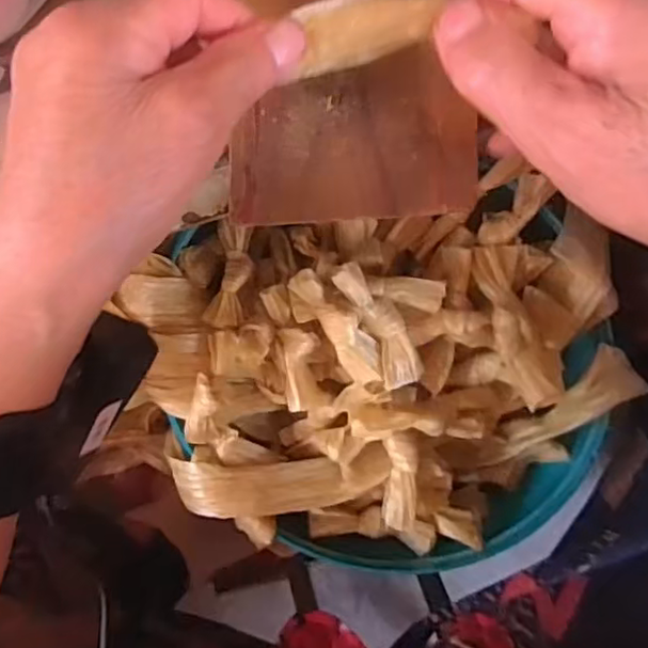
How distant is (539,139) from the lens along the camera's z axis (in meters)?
0.19

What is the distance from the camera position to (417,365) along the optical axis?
1.309 feet

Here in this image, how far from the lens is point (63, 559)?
1.466 feet

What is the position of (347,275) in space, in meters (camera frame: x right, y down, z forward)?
(0.009, -0.030, 0.374)

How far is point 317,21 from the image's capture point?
0.695 ft

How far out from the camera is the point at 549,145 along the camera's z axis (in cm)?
19.3

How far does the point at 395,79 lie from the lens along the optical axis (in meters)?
0.27

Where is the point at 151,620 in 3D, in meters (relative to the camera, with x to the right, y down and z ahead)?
(-0.110, 0.176, 0.421)

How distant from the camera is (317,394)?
1.340ft

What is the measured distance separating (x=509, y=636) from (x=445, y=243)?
0.686 ft

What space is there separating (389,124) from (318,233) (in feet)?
0.49

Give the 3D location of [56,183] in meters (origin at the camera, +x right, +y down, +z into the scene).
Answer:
(-0.072, -0.038, 0.163)

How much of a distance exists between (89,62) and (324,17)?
0.09 m

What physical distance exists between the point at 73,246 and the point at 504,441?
34.0 centimetres

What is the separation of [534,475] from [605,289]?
0.431ft

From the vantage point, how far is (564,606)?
38.6 cm

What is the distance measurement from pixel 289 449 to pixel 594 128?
0.994 feet

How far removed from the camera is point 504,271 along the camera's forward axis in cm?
39.9
